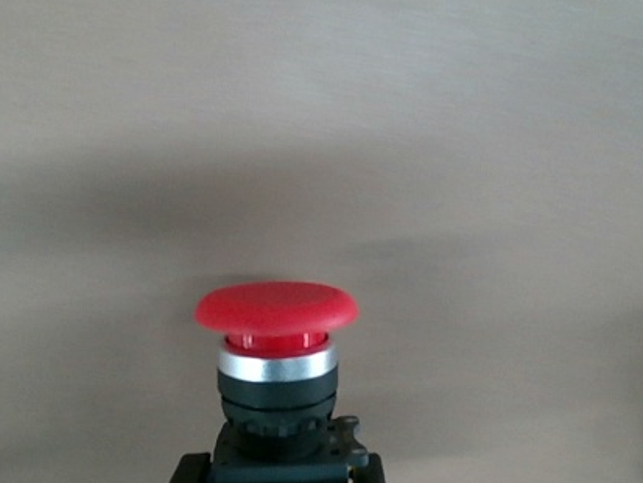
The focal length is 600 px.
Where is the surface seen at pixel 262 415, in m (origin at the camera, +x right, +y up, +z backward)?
(-0.014, -0.041, -0.139)

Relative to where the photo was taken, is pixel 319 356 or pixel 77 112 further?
pixel 77 112

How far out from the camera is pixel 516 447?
21.1cm

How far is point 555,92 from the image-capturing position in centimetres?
18.8

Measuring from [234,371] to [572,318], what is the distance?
0.123m

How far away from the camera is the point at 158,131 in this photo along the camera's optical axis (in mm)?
183

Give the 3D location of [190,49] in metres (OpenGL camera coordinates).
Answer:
(-0.038, 0.056, -0.179)

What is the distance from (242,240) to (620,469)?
0.527 ft

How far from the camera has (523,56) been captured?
18.6 centimetres

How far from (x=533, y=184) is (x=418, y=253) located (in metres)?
0.043

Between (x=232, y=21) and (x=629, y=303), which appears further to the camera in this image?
(x=629, y=303)

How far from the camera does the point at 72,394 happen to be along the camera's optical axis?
0.197 meters

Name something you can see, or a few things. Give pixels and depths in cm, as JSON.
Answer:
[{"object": "red button", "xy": [276, 349], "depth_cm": 14.0}]

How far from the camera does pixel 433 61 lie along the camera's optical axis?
18.4 centimetres

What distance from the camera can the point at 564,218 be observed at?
196 millimetres

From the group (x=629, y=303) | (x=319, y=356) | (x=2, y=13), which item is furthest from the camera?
(x=629, y=303)

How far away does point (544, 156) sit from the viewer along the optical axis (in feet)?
0.630

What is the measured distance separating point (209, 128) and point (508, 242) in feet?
0.333
